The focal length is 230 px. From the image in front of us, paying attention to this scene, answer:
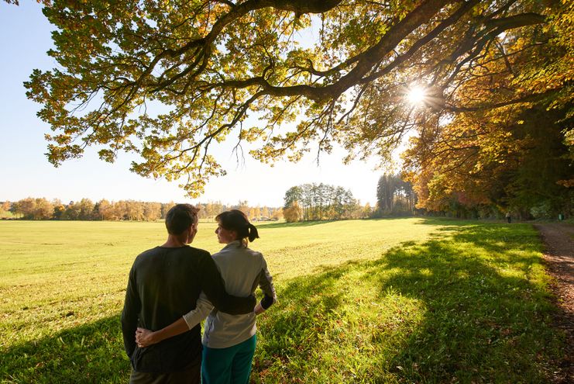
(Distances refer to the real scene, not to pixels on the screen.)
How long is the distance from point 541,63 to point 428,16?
297 inches

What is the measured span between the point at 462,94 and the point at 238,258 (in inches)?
599

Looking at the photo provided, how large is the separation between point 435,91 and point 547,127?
11.1 meters

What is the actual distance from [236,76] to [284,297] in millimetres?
7356

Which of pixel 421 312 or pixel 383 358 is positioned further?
pixel 421 312

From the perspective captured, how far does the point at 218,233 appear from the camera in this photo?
2.62 meters

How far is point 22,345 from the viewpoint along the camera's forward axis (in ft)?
15.5

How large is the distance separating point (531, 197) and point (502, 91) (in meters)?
14.0

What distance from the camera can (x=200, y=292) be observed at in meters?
2.19

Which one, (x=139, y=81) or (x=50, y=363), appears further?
(x=139, y=81)

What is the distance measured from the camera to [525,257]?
29.9ft

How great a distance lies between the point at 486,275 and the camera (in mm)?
6957

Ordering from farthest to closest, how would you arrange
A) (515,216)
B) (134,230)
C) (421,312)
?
(134,230) → (515,216) → (421,312)

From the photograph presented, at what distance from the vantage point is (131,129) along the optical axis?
7.27m

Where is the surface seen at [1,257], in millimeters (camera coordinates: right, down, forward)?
(-26477, 6027, 21672)

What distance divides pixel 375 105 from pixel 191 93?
7.13 meters

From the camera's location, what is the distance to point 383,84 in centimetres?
991

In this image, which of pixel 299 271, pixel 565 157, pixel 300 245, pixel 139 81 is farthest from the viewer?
pixel 300 245

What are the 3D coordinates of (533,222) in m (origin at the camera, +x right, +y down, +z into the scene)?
(33.69, 4.13, 32.00)

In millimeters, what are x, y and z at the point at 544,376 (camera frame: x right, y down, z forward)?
(3401, 2438, 3094)

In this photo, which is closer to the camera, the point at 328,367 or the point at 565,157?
the point at 328,367

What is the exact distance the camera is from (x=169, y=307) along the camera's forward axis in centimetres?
202

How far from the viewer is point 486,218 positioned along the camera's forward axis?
148ft
